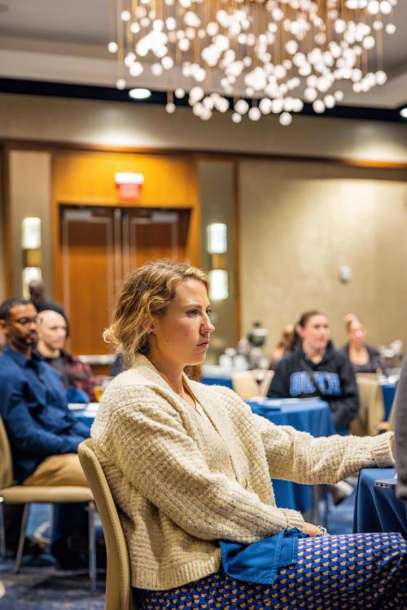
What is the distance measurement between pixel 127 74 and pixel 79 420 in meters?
5.16

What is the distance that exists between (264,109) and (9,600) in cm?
510

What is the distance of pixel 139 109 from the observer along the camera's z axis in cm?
938

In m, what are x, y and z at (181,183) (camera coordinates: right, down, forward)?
(-0.26, -1.44, 9.56)

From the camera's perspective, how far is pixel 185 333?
85.9 inches

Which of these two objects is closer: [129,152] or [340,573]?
[340,573]

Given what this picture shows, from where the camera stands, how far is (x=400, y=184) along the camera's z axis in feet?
35.2

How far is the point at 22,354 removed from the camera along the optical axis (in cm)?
430

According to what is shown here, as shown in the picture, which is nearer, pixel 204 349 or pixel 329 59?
pixel 204 349

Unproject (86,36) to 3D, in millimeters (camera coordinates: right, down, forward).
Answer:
(-1201, -2766, 8289)

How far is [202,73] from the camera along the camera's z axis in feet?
22.5

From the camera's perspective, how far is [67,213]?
927 centimetres

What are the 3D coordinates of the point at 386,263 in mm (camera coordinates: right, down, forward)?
(2419, -544, 10672)

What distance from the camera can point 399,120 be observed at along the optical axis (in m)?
10.4

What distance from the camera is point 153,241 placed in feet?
31.7

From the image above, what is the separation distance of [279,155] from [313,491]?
248 inches

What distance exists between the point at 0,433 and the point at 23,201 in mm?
5205

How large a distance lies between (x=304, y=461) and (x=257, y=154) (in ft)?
26.0

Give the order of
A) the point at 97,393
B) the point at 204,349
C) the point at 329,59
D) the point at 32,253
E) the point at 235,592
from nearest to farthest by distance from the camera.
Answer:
1. the point at 235,592
2. the point at 204,349
3. the point at 97,393
4. the point at 329,59
5. the point at 32,253

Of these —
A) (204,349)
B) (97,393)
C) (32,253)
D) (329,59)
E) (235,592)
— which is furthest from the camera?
(32,253)

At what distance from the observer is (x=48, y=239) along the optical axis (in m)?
8.88

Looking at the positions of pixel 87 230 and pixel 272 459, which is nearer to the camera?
pixel 272 459

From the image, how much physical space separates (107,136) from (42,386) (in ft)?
18.1
